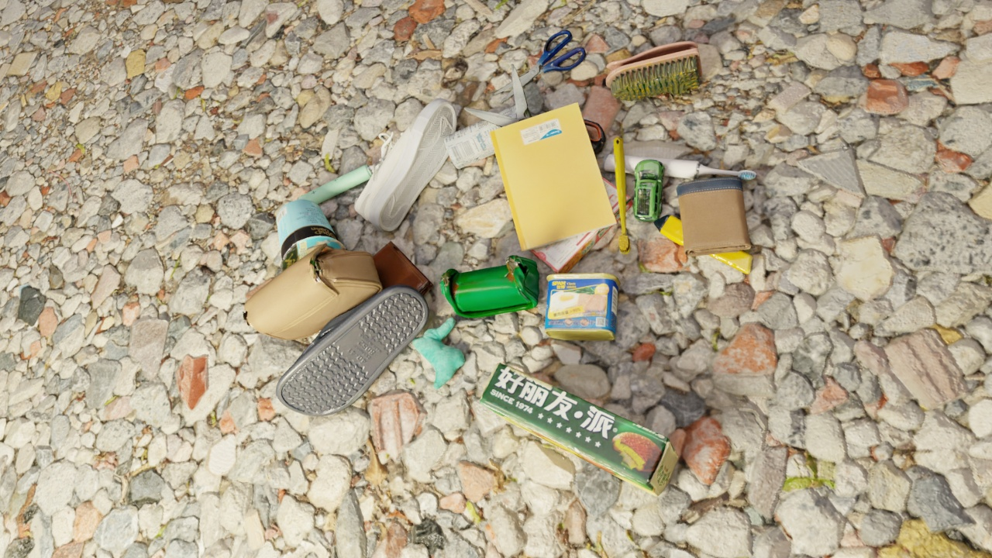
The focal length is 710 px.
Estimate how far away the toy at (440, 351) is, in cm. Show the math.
Opposite edges: (425, 330), (451, 378)
Real span across the line of sight ≈ 8.1 cm
Span in the image = √((451 − 425)² + (378 − 330)²) = 55 px
Distance = focal length × real span / span in the image = 710 × 8.1 / 55 = 104.6 cm
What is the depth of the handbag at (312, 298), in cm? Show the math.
Opposite edges: (257, 332), (372, 254)
Real span across the line of sight ≈ 21.2 cm
Span in the image = √((372 − 257)² + (332 − 254)²) = 139 px
Distance = focal length × real span / span in the image = 710 × 21.2 / 139 = 108.3 cm
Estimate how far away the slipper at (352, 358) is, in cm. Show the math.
Opposite edges: (410, 287), (295, 411)
Real span across the line of sight ≈ 26.0 cm
Span in the image = √((410 − 295)² + (411 − 287)²) = 169 px
Distance = focal length × real span / span in the image = 710 × 26.0 / 169 = 109.2 cm
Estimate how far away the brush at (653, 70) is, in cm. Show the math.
Opposite edges: (605, 84), (700, 63)
Real span across the line of sight ≈ 15.1 cm
Span in the image = √((700 − 605)² + (84 − 63)²) = 97 px
Distance = focal length × real span / span in the image = 710 × 15.1 / 97 = 110.5 cm
